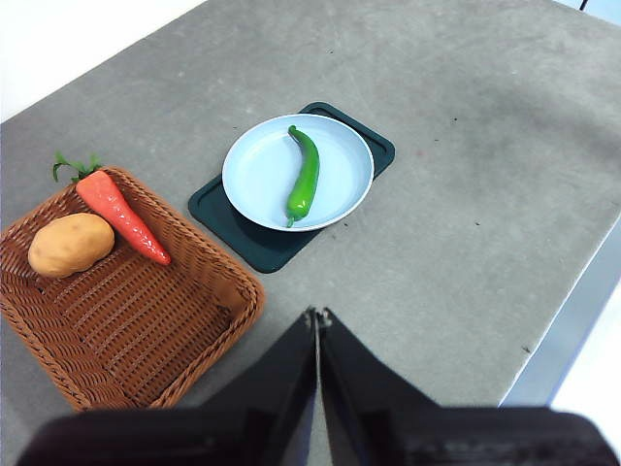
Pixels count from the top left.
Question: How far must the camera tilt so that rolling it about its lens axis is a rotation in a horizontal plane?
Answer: ~32°.

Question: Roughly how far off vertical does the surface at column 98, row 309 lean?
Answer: ~90°.

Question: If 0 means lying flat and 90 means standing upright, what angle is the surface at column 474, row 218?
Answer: ~0°.

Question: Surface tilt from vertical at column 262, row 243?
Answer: ~89°.

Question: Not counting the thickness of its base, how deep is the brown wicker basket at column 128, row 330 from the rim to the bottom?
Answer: ~0.052 metres.

